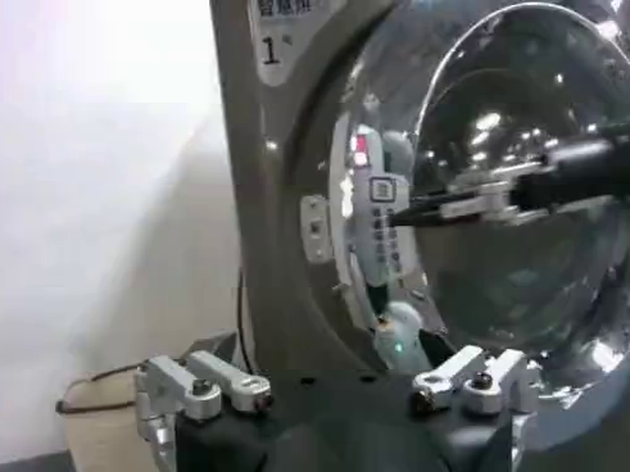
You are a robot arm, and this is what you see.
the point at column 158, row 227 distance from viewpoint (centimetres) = 123.2
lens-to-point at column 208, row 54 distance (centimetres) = 126.6
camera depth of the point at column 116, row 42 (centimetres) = 119.9
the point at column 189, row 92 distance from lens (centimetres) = 125.3
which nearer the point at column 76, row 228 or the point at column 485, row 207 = point at column 485, row 207
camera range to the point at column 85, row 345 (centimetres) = 117.4
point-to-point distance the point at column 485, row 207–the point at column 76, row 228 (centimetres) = 118.1
